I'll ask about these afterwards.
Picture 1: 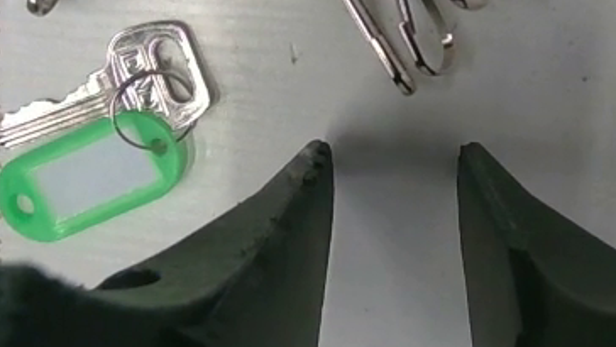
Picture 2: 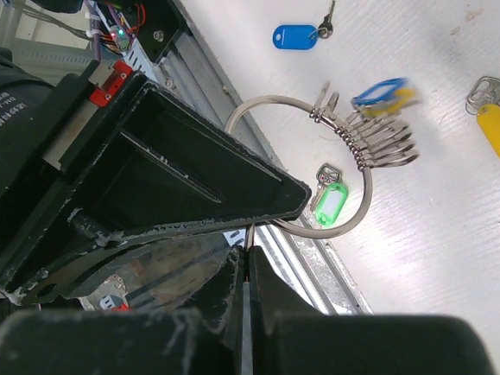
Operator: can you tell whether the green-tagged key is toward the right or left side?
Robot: right
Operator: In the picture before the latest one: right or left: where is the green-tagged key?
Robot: left
